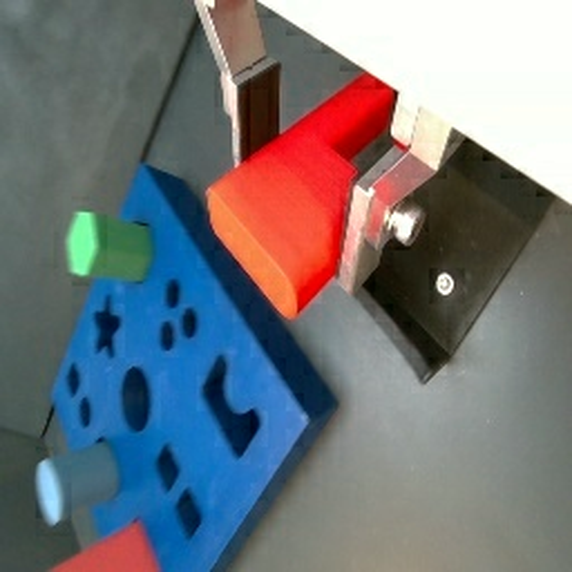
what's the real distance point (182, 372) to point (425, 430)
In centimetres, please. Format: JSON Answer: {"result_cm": 17.9}
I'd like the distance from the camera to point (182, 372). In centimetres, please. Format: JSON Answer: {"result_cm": 27.6}
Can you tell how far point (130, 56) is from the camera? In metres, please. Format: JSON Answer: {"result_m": 0.348}
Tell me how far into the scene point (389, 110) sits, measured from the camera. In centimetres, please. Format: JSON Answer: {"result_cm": 18.8}
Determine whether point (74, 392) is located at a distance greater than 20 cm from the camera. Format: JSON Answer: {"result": true}
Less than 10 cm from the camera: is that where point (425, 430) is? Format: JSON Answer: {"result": false}
